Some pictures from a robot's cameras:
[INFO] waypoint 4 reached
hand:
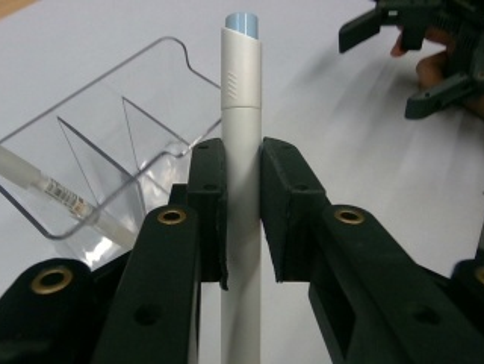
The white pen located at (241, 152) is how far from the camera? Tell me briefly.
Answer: Maybe 9.2 centimetres.
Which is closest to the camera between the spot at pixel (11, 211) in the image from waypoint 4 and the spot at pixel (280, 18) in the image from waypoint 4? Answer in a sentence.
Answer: The spot at pixel (11, 211) in the image from waypoint 4 sits closer.
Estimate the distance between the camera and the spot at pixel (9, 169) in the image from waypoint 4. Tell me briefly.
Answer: Roughly 14.1 centimetres from the viewpoint.
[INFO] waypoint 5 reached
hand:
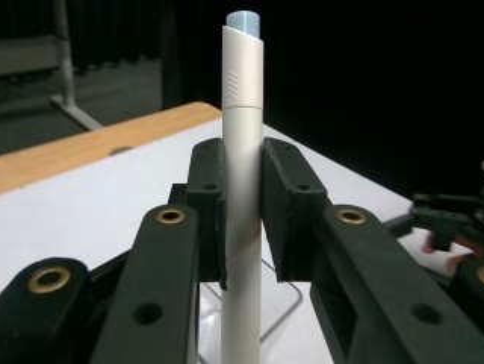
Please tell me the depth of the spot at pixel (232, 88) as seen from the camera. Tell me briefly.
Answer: 9.1 centimetres or so.
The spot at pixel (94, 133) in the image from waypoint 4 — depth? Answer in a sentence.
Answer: The camera is 19.5 centimetres from the spot at pixel (94, 133) in the image from waypoint 4.
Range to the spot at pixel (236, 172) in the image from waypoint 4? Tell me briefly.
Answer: Close to 9.2 centimetres.
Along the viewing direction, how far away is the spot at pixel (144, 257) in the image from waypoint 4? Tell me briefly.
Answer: About 6.1 centimetres.
